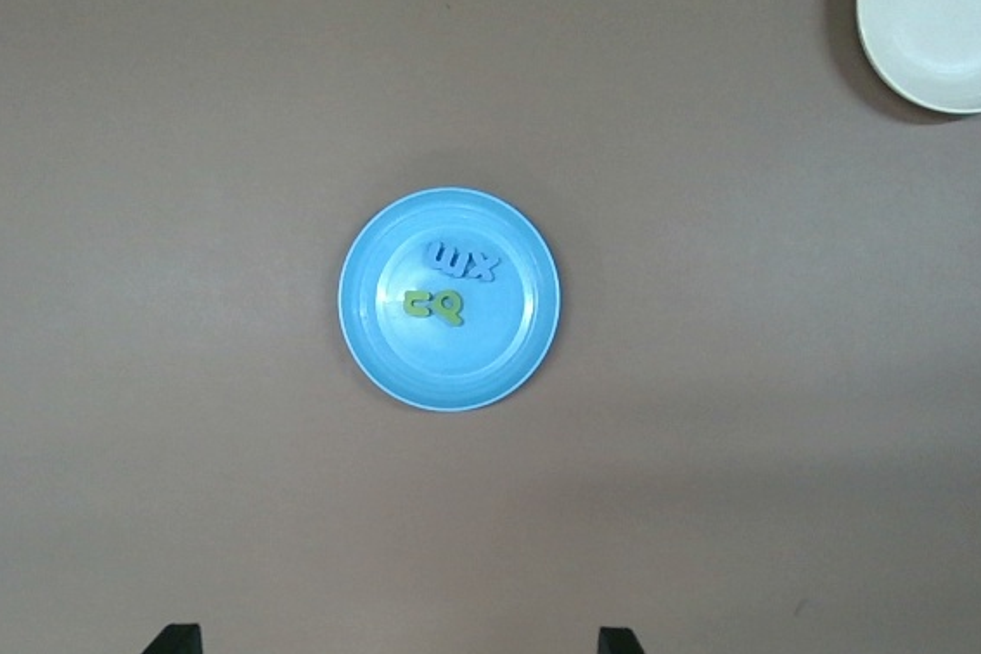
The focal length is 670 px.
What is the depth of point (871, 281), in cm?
61.3
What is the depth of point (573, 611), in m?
0.66
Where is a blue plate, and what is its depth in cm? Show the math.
Pixel: (448, 282)
Edges: (449, 187), (449, 410)
Size in pixels = 410 - 187 = 223 px
Actual size ~ 20.0 cm
Depth = focal length * actual size / size in pixels = 670 * 20.0 / 223 = 60.1 cm
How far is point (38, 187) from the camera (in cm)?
62.6
